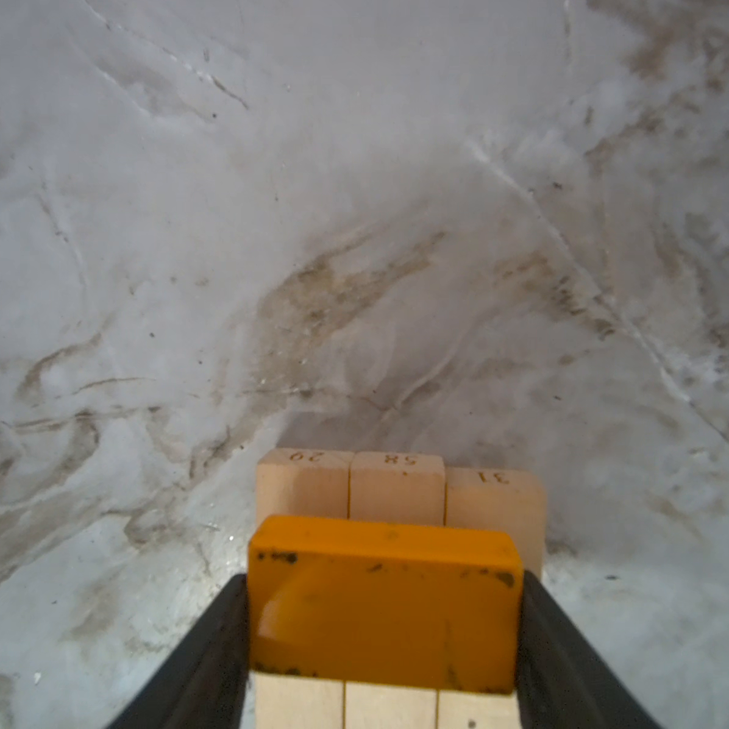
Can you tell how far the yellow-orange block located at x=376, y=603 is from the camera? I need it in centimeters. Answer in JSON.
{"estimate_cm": 8.3}
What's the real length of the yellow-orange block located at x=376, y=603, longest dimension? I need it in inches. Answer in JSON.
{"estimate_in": 2.1}
